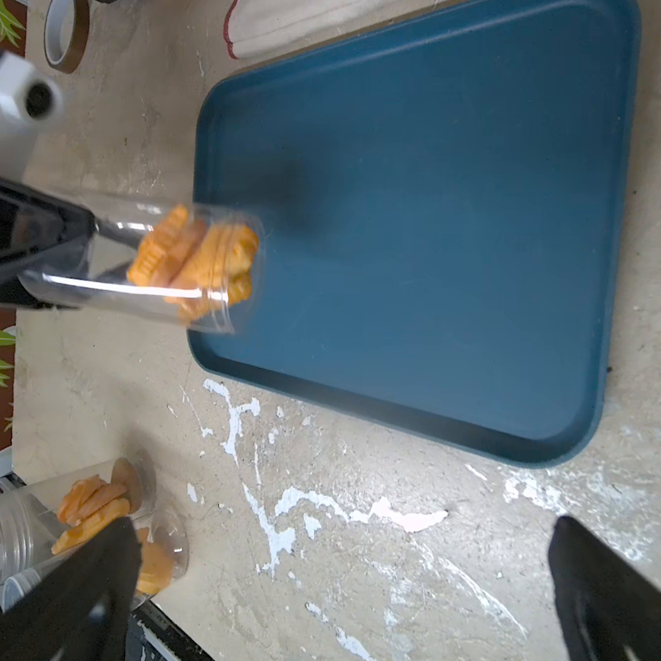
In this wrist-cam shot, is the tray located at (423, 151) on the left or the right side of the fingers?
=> Right
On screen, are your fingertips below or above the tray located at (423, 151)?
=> Below
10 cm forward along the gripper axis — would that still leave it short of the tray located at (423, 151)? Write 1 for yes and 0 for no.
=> 1
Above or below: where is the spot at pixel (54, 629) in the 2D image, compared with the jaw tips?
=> Below
